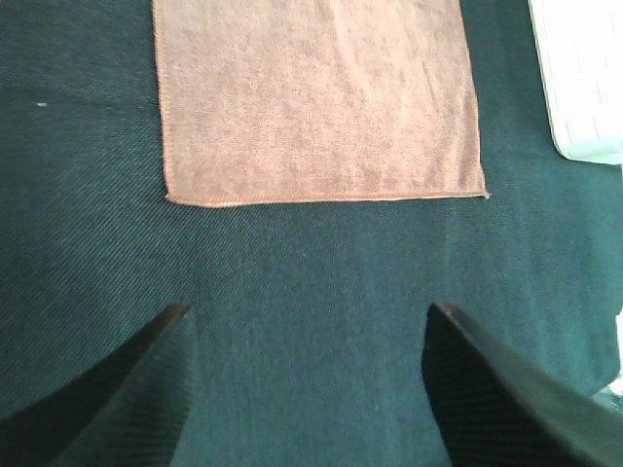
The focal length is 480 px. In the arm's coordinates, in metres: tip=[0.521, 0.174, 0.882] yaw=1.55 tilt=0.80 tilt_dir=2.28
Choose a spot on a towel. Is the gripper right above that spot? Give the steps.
Towel: pixel (316, 97)
Spot straight below the gripper: (114, 306)
Error right in the image: about 0.137 m
Error up in the image: about 0.145 m
Image right, in the arm's axes = (cos(yaw), sin(yaw)) = (cos(1.55), sin(1.55)) = (0.021, 1.000)
Image up, in the arm's axes = (-sin(yaw), cos(yaw)) = (-1.000, 0.021)
Move = error right * image right + error up * image up = 0.137 * (0.021, 1.000) + 0.145 * (-1.000, 0.021) = (-0.142, 0.140) m
New position = tip + move = (0.521, 0.174) + (-0.142, 0.140) = (0.379, 0.314) m
Length of the move = sqrt((-0.142)^2 + 0.140^2) = 0.199 m
Lined up (within 0.02 m)? 0.199 >= 0.02, so no
